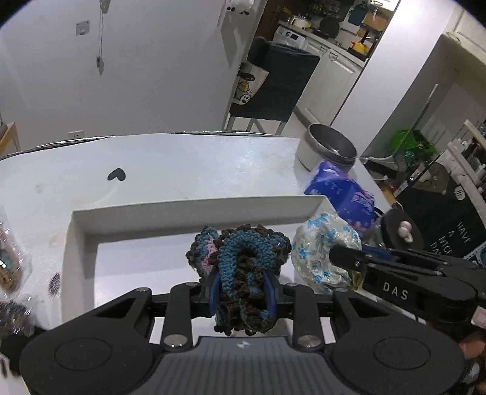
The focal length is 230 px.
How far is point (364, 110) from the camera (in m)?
1.366
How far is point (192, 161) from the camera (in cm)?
34.1
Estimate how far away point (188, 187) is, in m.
0.311
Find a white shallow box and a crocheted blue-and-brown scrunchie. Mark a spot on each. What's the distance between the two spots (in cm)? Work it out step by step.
White shallow box: at (120, 249), depth ≈ 23.1 cm
Crocheted blue-and-brown scrunchie: at (243, 251), depth ≈ 14.8 cm
Gap across the image ≈ 14.0 cm
Depth gap = 23.1 − 14.8 = 8.3 cm
Distance = √(gap across the image² + depth gap²) = √(14.0² + 8.3²) = 16.3 cm
